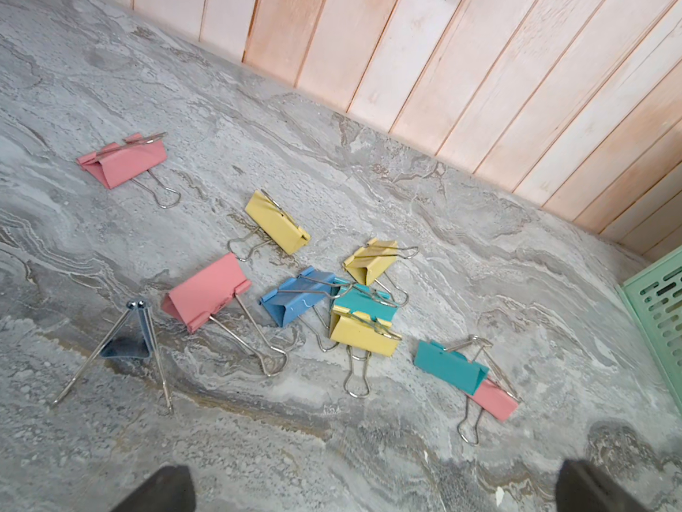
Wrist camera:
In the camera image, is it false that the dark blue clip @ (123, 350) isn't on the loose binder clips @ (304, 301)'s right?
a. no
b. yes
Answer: a.
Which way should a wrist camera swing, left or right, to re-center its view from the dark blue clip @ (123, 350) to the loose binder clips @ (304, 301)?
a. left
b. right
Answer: b.
